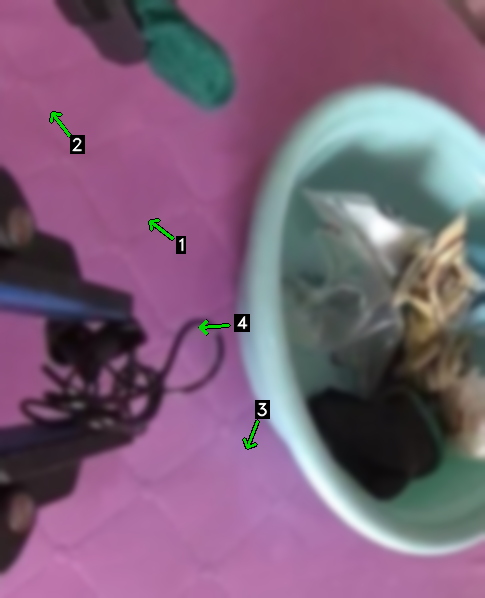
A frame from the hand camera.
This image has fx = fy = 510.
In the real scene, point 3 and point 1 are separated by 14.4cm, point to point.
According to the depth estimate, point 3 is 28.9cm from the camera.
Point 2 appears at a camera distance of 27.1cm.
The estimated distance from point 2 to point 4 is 15.7cm.
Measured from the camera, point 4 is 29.0cm away.
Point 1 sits 28.8cm from the camera.
